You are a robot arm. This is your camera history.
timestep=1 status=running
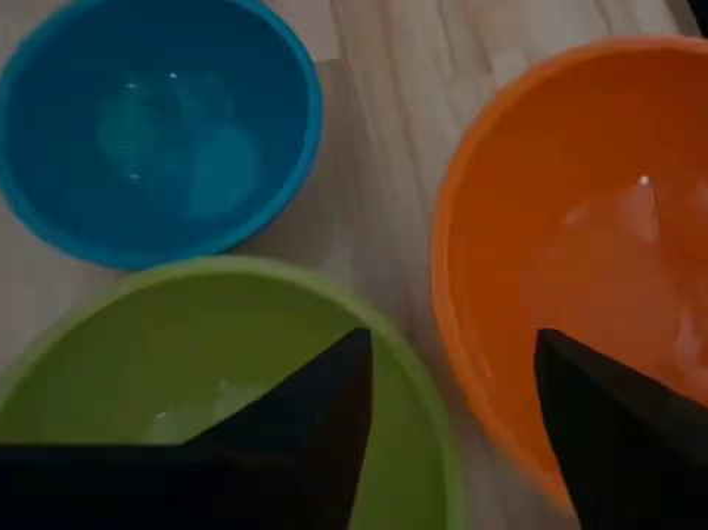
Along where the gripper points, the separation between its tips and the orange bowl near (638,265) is 0.168m.
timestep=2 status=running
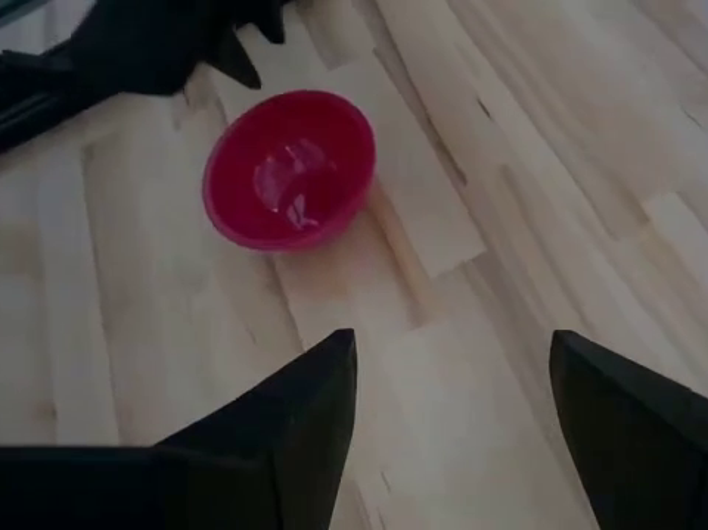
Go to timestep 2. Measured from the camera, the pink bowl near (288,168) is 0.358m away.
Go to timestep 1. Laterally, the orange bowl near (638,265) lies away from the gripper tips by 0.127m to the right.
